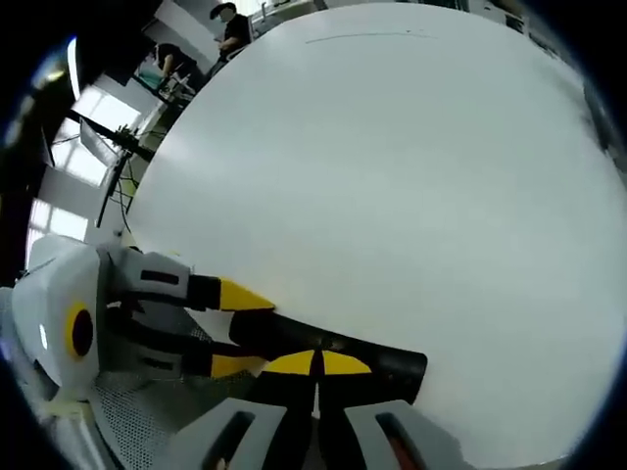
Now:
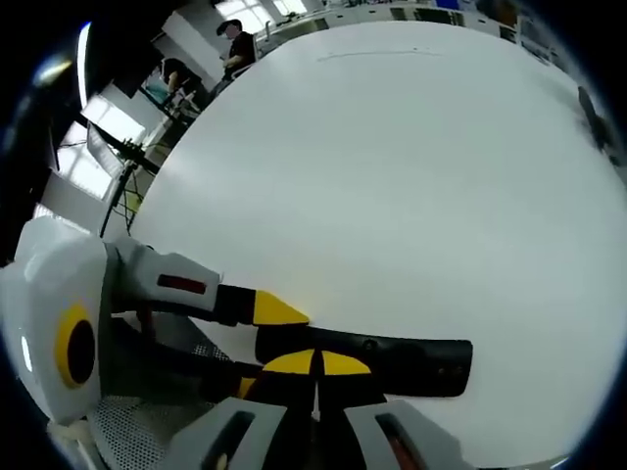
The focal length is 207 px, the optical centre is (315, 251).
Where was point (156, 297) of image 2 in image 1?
[139, 289]
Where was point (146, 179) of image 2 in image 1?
[141, 165]
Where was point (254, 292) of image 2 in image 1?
[219, 281]
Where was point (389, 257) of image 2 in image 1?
[350, 250]
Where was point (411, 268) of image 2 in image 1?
[371, 263]
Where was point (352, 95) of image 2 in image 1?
[334, 83]
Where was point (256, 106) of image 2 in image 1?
[243, 94]
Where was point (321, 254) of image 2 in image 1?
[289, 245]
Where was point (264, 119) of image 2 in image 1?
[248, 108]
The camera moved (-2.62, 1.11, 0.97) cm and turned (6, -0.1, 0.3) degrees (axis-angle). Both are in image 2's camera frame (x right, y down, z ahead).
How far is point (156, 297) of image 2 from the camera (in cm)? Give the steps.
Match in image 1: (139, 289)
Lens distortion: too large to triangulate
Depth by eye ≈ 8.7 cm
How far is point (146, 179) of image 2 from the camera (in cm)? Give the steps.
Match in image 1: (141, 165)
Lens distortion: too large to triangulate
Depth by eye ≈ 144.3 cm
